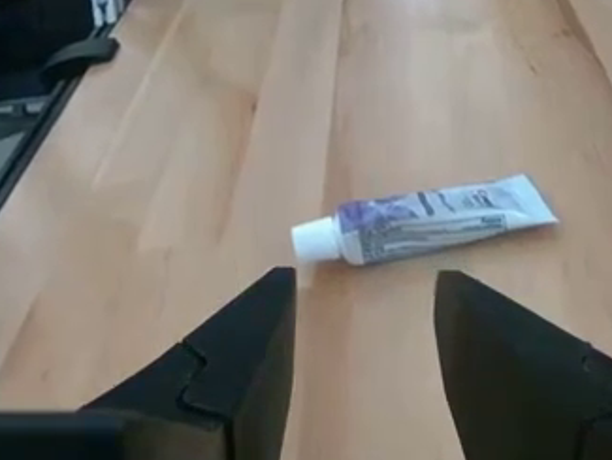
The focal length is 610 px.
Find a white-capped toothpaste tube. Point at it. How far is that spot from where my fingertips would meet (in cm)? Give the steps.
Where the fingertips would meet: at (379, 290), depth ~ 10.9 cm
White-capped toothpaste tube: at (386, 229), depth ~ 24.2 cm
Forward = object depth - fingertip depth = 24.2 - 10.9 = 13.3 cm
Right of the fingertips ~ 1.6 cm
Down from the fingertips ~ -0.2 cm
Distance = sqrt(forward**2 + right**2 + down**2) = sqrt(13.3**2 + 1.6**2 + (-0.2)**2) = 13.4 cm
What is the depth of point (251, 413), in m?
0.066
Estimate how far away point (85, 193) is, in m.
0.337
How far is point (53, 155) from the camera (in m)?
0.378
